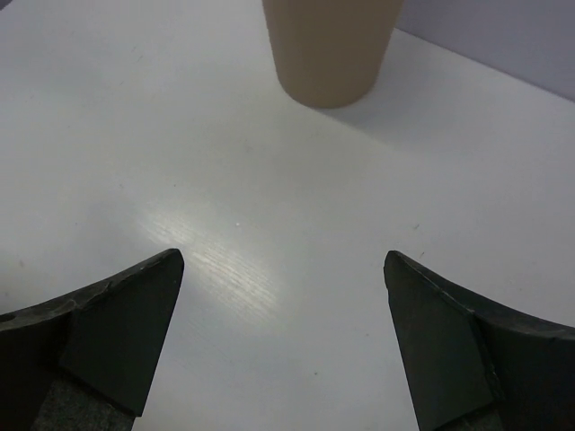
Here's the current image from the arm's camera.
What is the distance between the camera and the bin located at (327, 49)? The depth is 40.6 cm.
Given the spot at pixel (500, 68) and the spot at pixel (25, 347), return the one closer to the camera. The spot at pixel (25, 347) is closer.
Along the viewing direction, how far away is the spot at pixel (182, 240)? 46.6 cm from the camera.
